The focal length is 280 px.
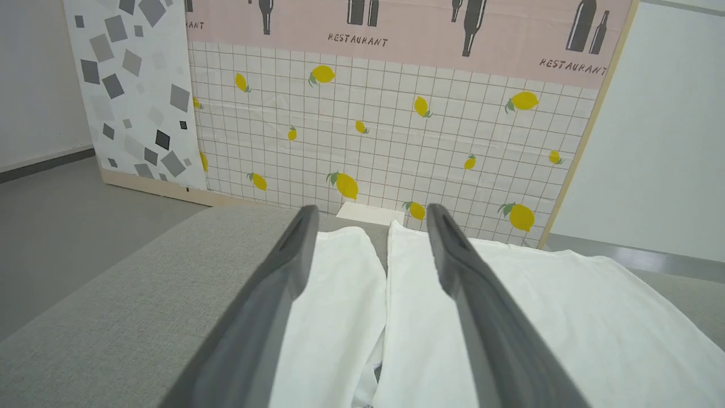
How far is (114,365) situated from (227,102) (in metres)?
0.934

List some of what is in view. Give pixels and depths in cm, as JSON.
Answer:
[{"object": "sleeve", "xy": [333, 306], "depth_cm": 28.0}, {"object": "tiled lemon-print backdrop", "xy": [397, 130], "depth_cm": 89.8}]

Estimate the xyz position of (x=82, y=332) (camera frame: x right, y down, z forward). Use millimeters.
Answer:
(-247, 124, 233)

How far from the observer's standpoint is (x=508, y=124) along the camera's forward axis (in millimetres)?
825

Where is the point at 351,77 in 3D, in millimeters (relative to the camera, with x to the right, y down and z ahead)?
(-30, -361, 864)

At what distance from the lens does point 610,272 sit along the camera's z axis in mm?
397

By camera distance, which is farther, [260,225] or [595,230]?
[595,230]

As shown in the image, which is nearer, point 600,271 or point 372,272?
point 372,272

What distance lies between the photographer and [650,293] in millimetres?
348

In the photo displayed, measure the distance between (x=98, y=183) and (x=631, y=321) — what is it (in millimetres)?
1864

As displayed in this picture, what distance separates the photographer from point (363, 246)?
14.95 inches

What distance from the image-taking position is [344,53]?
0.841m

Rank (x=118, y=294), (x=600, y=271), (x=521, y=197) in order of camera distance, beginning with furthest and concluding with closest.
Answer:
(x=521, y=197), (x=600, y=271), (x=118, y=294)

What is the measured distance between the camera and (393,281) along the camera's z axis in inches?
12.59

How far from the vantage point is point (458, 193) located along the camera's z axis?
3.065 feet

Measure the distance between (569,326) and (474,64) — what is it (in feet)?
2.377

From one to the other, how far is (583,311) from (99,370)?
0.461 m

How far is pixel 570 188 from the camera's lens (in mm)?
1032
